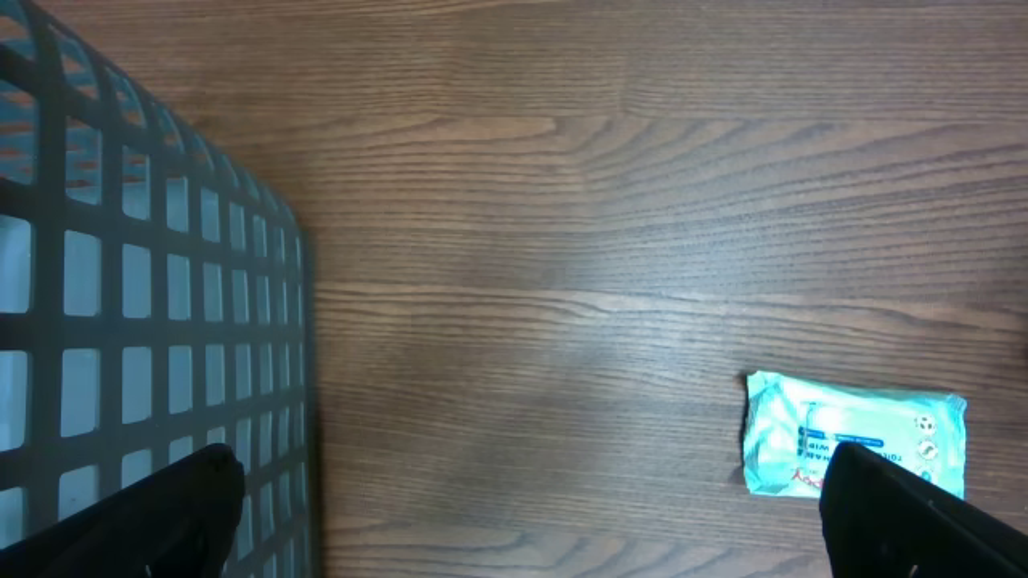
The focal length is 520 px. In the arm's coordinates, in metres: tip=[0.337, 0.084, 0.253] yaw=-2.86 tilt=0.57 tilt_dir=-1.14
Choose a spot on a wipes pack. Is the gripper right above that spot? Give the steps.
Wipes pack: at (808, 415)
Spot straight below the gripper: (549, 383)
Offset right in the image ~ 0.158 m
Offset up in the image ~ -0.015 m
Image right, in the arm's axes = (cos(yaw), sin(yaw)) = (cos(-2.86), sin(-2.86)) = (-0.961, -0.278)
Image up, in the arm's axes = (-sin(yaw), cos(yaw)) = (0.278, -0.961)
Move = offset right * image right + offset up * image up = 0.158 * (-0.961, -0.278) + (-0.015) * (0.278, -0.961) = (-0.156, -0.030) m
Target = tip + move = (0.337, 0.084) + (-0.156, -0.030) = (0.181, 0.054) m
Length of the move = sqrt((-0.156)**2 + (-0.030)**2) = 0.159 m
Lined up (within 0.02 m)? 0.159 >= 0.02, so no
